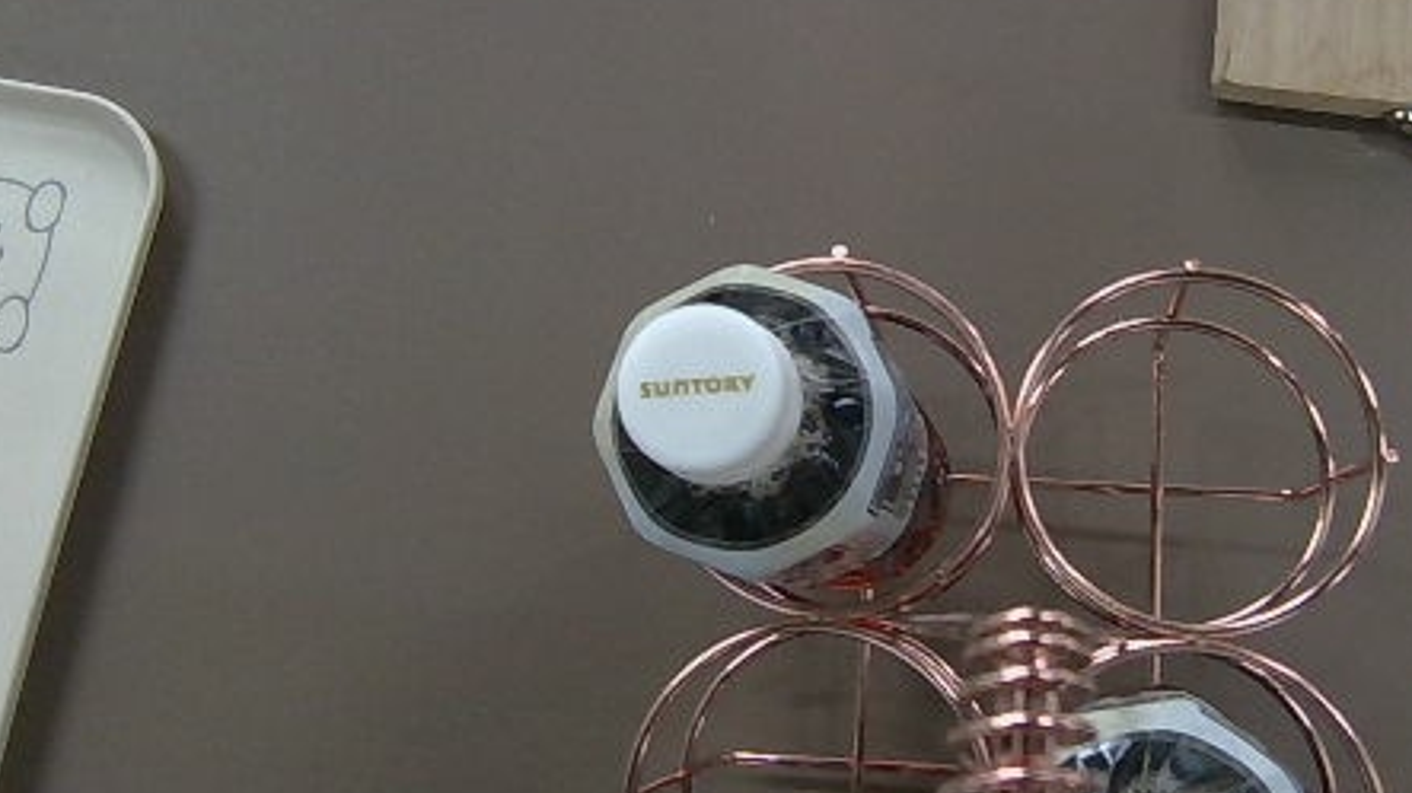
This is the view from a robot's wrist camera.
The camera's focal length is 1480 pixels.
**Measure the width of the white cap near (709, 383) from the image. Report lengths in m.**
Around 0.038 m across.

